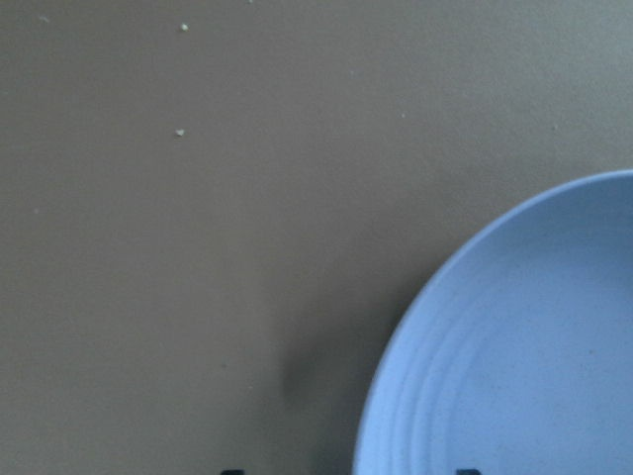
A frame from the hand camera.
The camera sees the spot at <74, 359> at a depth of 7 inches.
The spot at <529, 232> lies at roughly 7 inches from the camera.
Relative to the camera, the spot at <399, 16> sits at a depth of 7 inches.
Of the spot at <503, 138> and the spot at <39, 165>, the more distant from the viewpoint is the spot at <503, 138>.
